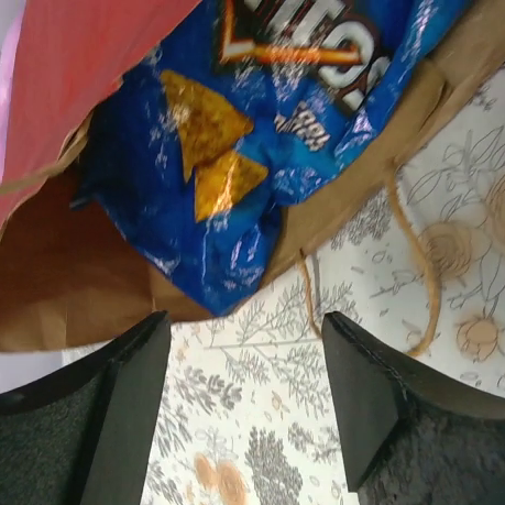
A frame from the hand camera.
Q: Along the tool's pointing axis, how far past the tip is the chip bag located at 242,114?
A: about 12.2 cm
